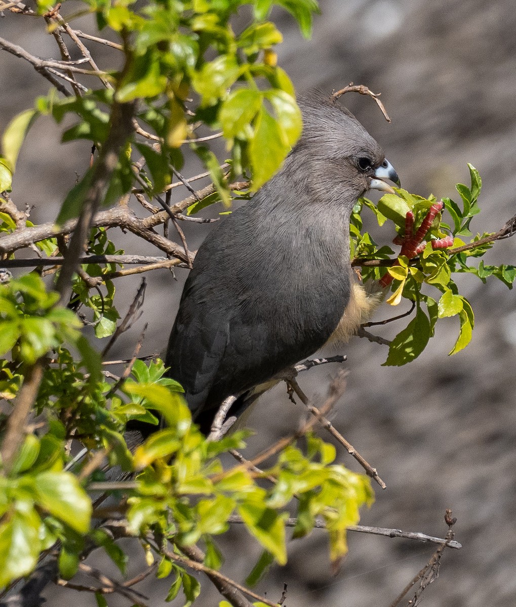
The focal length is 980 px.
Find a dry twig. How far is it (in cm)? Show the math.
Location: (334, 433)
Edge pixels: (287, 380), (384, 487)
Span in the image = sqrt((384 - 287)^2 + (487 - 380)^2) = 144 px
Actual span: about 5.3 cm
Depth = focal length * actual span / span in the image = 980 * 5.3 / 144 = 36.1 cm
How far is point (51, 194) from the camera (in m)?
0.506
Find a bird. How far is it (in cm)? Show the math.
Location: (279, 269)
Edge pixels: (194, 419), (359, 123)
Span in the image = sqrt((359 - 194)^2 + (419 - 123)^2) = 339 px
Actual span: about 14.1 cm
Depth = focal length * actual span / span in the image = 980 * 14.1 / 339 = 40.8 cm
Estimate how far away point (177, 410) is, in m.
0.231
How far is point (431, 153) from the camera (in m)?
0.506
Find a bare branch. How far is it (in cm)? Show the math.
Location: (371, 530)
Edge pixels: (231, 516), (461, 545)
Span in the image = sqrt((461 - 231)^2 + (545 - 516)^2) = 232 px
Actual span: about 7.6 cm
Depth = focal length * actual span / span in the image = 980 * 7.6 / 232 = 32.1 cm
